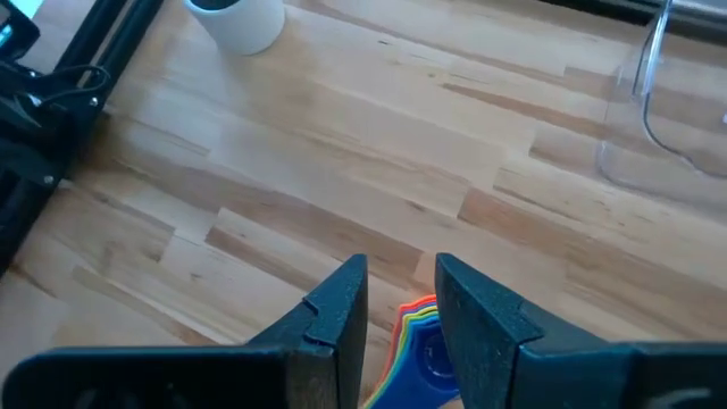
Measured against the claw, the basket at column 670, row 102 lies right.
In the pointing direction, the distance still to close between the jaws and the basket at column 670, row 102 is 295 millimetres.
